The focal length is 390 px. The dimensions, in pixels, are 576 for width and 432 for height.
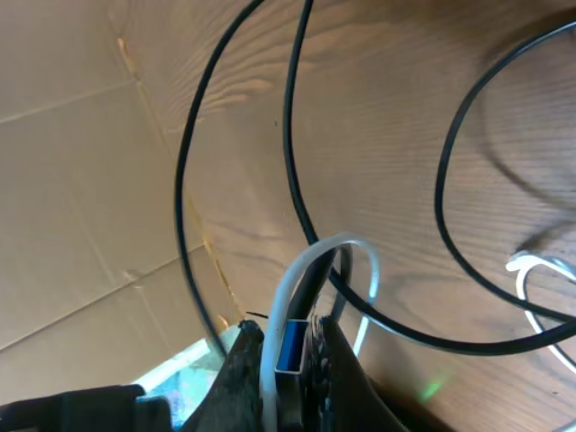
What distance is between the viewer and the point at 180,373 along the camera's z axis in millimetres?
898

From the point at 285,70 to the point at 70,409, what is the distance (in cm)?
30.3

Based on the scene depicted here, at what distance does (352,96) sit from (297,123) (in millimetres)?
89

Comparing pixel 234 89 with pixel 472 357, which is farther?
pixel 234 89

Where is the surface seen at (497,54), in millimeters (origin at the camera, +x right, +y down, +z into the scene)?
(105, -81, 196)

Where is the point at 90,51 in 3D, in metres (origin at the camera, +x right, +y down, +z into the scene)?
(-0.387, -0.324, 0.749)

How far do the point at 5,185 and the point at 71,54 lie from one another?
27.7 cm

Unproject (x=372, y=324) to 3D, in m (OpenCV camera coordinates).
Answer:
(0.092, 0.119, 0.428)

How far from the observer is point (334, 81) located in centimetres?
30.5

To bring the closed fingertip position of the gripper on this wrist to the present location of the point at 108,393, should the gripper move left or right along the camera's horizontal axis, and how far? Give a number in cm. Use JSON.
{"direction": "left", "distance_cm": 7.8}

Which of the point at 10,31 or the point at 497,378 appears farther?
the point at 10,31

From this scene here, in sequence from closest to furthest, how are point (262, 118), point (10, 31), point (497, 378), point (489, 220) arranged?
point (489, 220)
point (497, 378)
point (262, 118)
point (10, 31)

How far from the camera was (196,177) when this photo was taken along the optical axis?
749 millimetres

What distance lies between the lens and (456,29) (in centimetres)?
20.8

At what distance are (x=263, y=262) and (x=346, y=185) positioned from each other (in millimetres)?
316

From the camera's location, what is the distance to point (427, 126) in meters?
0.251

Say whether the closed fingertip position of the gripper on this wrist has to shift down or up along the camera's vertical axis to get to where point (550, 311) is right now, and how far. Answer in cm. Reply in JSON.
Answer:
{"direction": "down", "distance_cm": 2.3}

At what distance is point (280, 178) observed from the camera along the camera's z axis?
0.456 metres

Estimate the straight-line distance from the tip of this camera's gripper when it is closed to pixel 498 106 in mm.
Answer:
185

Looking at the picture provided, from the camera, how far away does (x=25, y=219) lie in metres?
0.720

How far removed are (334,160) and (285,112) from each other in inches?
2.49

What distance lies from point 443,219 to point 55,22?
79.3 cm

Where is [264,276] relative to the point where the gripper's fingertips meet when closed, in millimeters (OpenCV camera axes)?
(-38, 69, 570)

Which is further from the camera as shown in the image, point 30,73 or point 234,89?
point 30,73

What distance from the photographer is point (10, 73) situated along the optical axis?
2.263 ft

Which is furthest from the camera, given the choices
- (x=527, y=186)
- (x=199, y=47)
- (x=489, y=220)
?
(x=199, y=47)

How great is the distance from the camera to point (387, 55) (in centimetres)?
25.3
